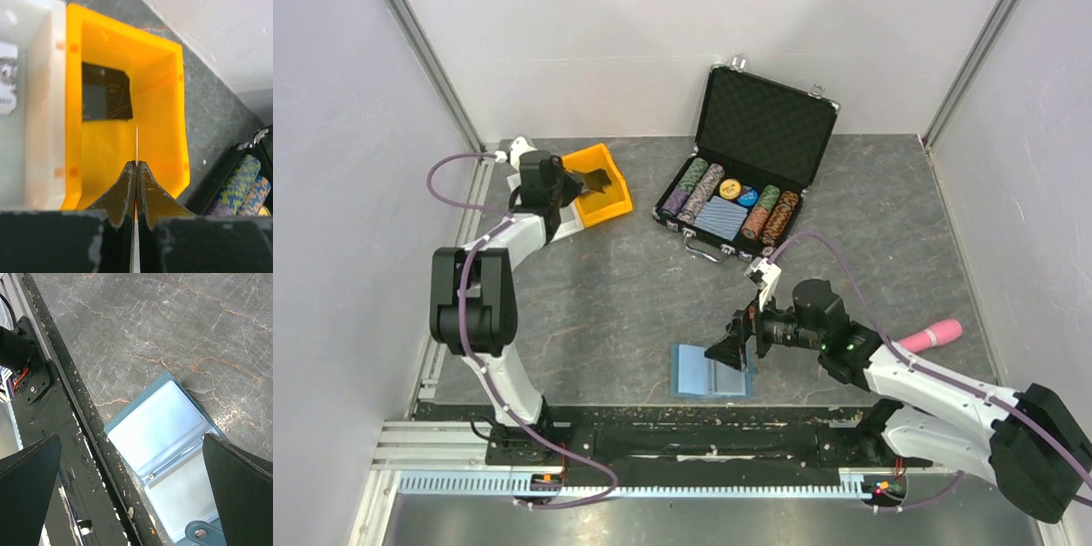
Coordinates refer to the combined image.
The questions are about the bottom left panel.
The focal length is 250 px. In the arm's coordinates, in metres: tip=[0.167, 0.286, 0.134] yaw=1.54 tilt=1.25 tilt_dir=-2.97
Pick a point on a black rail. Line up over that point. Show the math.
Black rail: at (64, 421)
Where the gripper would land: (192, 457)
Gap right in the picture ≈ -0.194 m
Gap up in the picture ≈ 0.067 m
Picture right, in the arm's axes = (cos(yaw), sin(yaw)) = (cos(1.54), sin(1.54)) = (0.031, 1.000)
Picture up, in the arm's axes = (-sin(yaw), cos(yaw)) = (-1.000, 0.031)
Move = gap right × picture right + gap up × picture up = -0.194 × (0.031, 1.000) + 0.067 × (-1.000, 0.031) = (-0.073, -0.192) m
Target = tip + move = (0.167, 0.286) + (-0.073, -0.192) = (0.094, 0.094) m
Distance to move = √((-0.073)² + (-0.192)²) = 0.205 m
Lined up already (within 0.02 m)? 0.205 ≥ 0.02, so no
